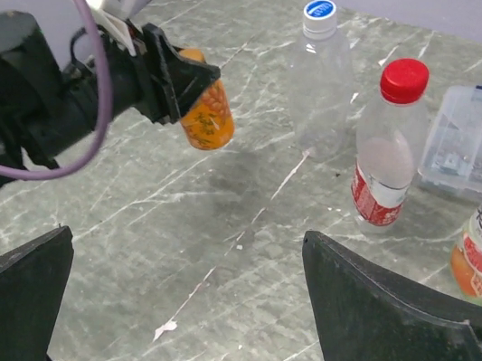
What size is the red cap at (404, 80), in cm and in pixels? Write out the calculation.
Real size ≈ 3.3 cm
Opposite edges: (404, 59), (404, 103)
Size in the image = 103 − 59 = 44 px
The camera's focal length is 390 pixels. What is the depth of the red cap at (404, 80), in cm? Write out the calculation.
Distance from the camera = focal length × real size ÷ size in the image = 390 × 3.3 ÷ 44 = 29.2 cm
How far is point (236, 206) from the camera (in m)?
0.53
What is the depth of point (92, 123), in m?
0.35
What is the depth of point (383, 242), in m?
0.45
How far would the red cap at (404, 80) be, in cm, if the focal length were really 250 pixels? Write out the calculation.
Distance from the camera = focal length × real size ÷ size in the image = 250 × 3.3 ÷ 44 = 18.8 cm
